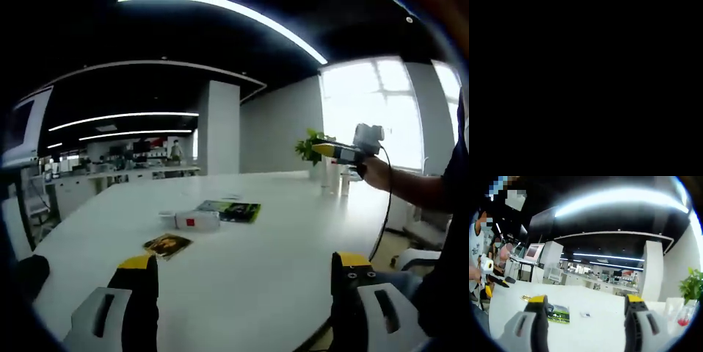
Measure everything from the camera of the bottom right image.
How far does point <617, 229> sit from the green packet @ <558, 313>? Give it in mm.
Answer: about 2851 millimetres
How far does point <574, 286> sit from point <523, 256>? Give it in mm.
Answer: about 1177 millimetres
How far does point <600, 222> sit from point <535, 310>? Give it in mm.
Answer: about 2816 millimetres
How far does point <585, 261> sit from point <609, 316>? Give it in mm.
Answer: about 4708 millimetres
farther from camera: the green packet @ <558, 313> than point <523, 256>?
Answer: no
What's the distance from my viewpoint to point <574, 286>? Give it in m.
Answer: about 1.106 metres
